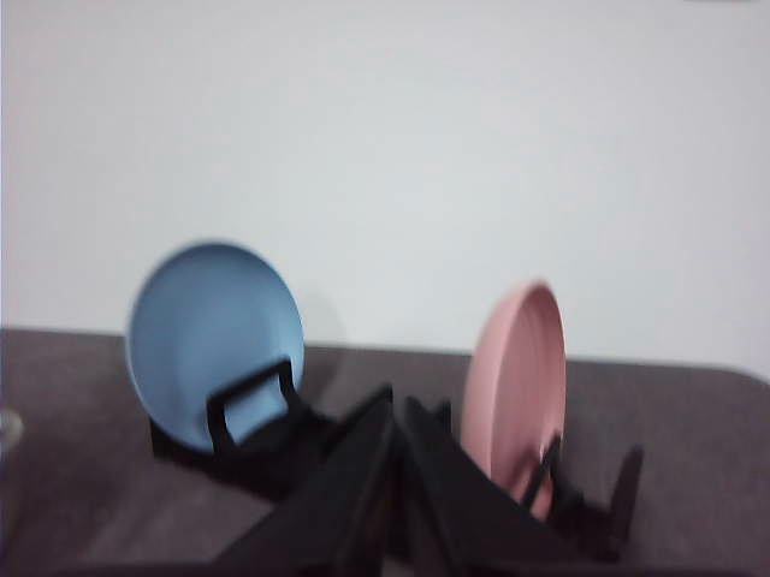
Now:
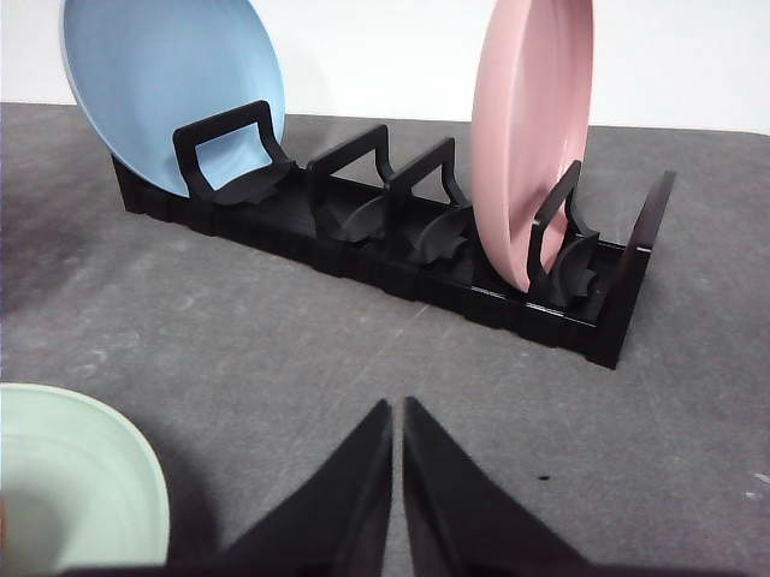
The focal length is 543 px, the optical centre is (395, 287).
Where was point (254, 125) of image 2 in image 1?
[276, 375]
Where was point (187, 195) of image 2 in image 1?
[212, 453]
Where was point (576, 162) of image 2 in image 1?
[556, 435]
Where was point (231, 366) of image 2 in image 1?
out of view
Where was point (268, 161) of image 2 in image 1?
[286, 410]
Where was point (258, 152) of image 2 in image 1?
[277, 399]
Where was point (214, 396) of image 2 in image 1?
out of view
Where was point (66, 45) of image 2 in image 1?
[130, 331]
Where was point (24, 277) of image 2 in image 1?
[58, 533]
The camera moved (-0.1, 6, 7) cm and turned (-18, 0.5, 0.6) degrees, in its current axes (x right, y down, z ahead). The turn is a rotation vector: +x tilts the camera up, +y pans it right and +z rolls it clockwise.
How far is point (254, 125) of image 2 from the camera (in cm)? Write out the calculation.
Match in image 1: (276, 375)
Lens distortion: small
With the camera's turn undone = (276, 375) rotated by (18, -0.5, -0.6) degrees = (271, 204)
Parallax in y = 204 - 125 = 79 px
Pixels from centre = 204 - 287 = -83 px
Depth = (focal length · move down - pixels from centre · move ahead) / parallax = (543 · 6 - (-83) · 7) / 79 = (3258 - (-581)) / 79 = 3839 / 79 = 48.6 cm
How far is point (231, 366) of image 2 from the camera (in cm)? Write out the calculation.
Match in image 1: out of view, so can't triangulate
Depth by eye ≈ 30.7 cm
